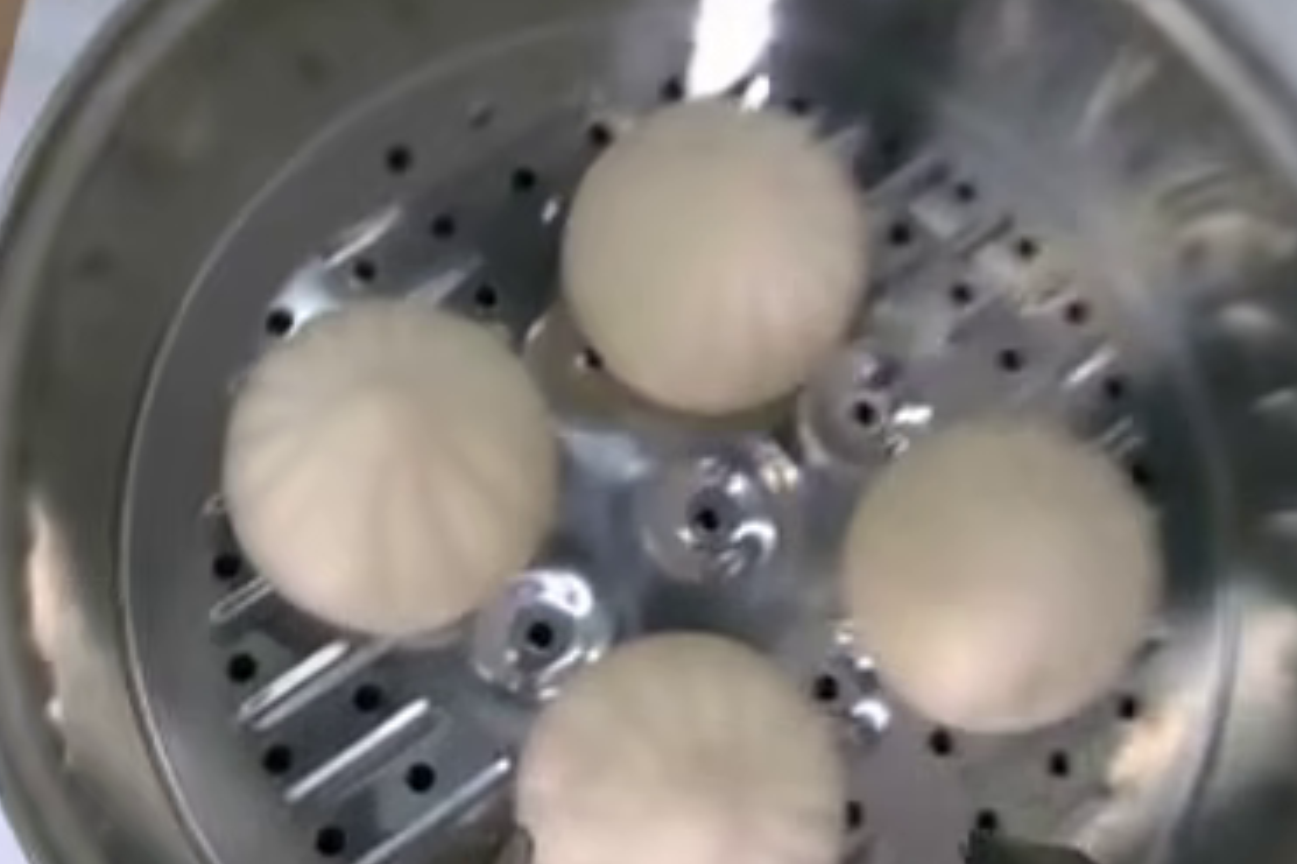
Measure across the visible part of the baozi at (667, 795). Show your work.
Actual size ~ 7.1 cm
Opposite edges: (519, 795), (847, 795)
Apparent size = 847 - 519 = 328 px
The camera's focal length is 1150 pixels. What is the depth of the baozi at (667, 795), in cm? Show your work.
Distance = focal length * actual size / apparent size = 1150 * 7.1 / 328 = 24.9 cm
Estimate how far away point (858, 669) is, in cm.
29.0
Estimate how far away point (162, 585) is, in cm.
27.3
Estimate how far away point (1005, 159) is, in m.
0.31
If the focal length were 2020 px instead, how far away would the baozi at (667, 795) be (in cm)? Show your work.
Distance = focal length * actual size / apparent size = 2020 * 7.1 / 328 = 43.7 cm
